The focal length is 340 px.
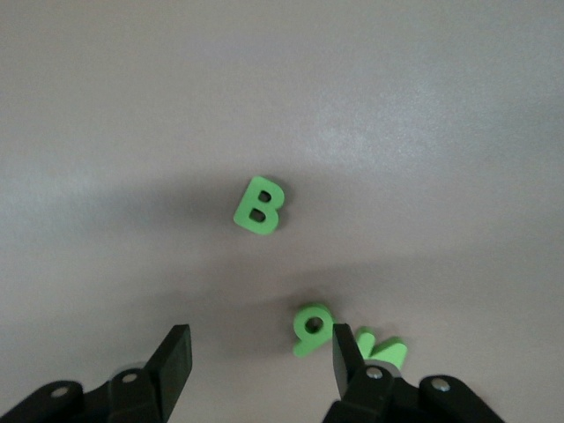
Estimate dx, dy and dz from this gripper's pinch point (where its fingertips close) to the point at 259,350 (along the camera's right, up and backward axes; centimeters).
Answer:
(-0.5, -2.8, -5.3)

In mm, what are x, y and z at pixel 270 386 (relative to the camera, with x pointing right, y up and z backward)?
(-9, -112, -219)

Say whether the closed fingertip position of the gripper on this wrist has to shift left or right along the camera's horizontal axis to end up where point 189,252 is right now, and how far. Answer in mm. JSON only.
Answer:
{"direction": "left", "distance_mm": 48}

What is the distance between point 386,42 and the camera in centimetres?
18.9

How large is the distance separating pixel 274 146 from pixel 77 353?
0.187 m

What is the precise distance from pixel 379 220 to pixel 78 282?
19.2cm

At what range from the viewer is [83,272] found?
215 millimetres

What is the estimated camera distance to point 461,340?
20.9 centimetres

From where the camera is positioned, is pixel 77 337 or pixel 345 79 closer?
pixel 345 79

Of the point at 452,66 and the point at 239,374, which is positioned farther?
the point at 239,374

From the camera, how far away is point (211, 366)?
0.219 metres

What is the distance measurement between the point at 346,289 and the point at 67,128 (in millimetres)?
195

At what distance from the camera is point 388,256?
205 millimetres

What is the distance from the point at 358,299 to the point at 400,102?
119 mm

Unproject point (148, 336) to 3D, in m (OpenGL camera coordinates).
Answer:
(-0.087, -0.080, -0.219)

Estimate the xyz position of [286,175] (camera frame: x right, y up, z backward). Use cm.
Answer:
(0.2, 2.2, -20.1)

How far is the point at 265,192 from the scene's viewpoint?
201 mm

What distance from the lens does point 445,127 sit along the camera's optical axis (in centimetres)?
19.3

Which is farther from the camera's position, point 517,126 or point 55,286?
point 55,286

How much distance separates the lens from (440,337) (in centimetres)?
21.0

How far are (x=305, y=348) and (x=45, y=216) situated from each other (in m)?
0.182

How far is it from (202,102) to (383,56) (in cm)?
10.6

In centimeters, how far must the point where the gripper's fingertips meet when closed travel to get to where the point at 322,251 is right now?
6.5

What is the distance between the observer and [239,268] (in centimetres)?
21.0

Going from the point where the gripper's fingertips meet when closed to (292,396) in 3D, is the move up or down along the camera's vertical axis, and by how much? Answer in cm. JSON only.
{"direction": "down", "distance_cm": 5.9}
